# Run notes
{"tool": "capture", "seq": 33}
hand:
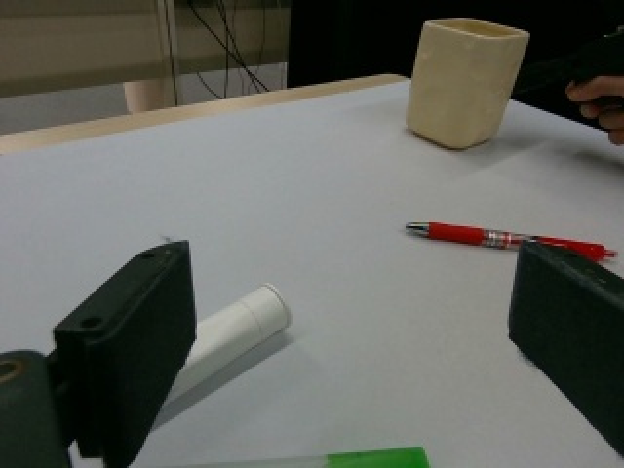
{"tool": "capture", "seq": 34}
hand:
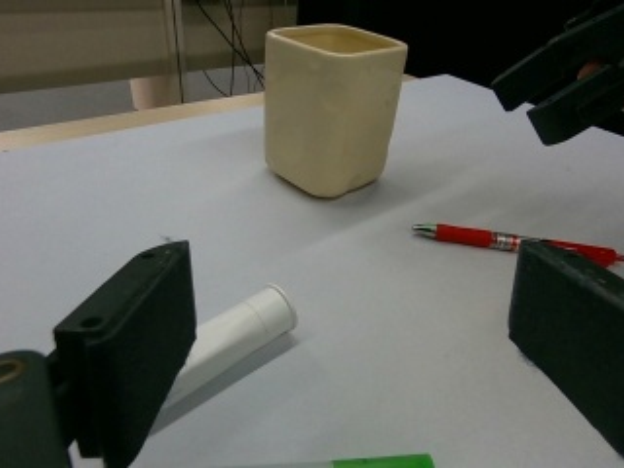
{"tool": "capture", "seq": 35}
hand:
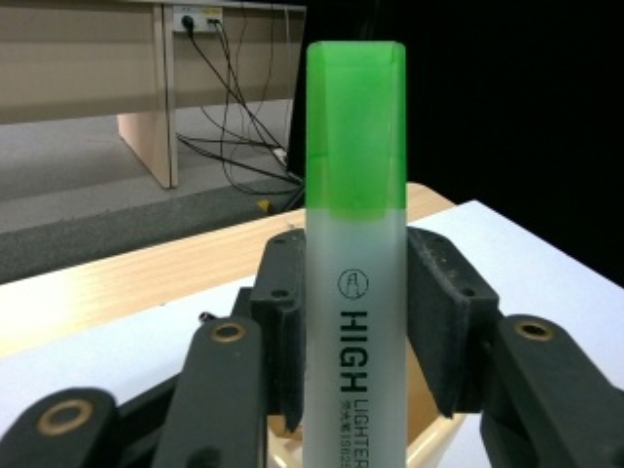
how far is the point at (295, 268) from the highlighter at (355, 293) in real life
1.4 cm.

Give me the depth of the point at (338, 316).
9.0 cm.

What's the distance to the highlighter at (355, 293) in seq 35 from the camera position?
9.0 cm.

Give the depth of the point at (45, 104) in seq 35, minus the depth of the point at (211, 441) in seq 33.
112.9 cm.

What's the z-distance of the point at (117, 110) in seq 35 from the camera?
144.1 cm.

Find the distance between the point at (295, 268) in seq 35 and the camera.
8.5 cm.

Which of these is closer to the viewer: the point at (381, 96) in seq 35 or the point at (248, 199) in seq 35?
The point at (381, 96) in seq 35.

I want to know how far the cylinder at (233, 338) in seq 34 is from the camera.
19.6 cm.

